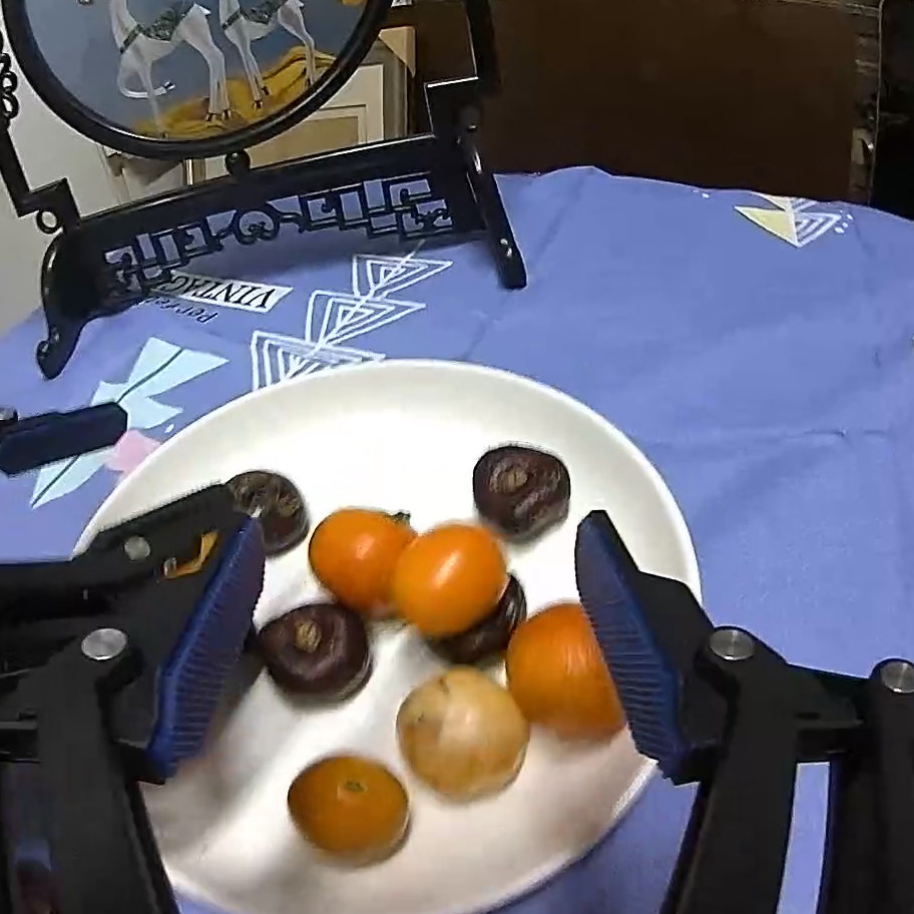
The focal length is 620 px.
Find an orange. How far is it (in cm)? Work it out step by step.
Location: (449, 576)
Edges: (393, 608), (503, 553)
Size in pixels = sqrt((503 - 393)^2 + (608 - 553)^2) = 123 px
Actual size ≈ 3.8 cm
Distance = focal length * actual size / size in pixels = 620 * 3.8 / 123 = 19.2 cm
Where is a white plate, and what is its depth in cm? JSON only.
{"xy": [399, 406], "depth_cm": 30.8}
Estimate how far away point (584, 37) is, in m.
0.96
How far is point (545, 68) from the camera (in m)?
1.02
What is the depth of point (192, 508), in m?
0.17
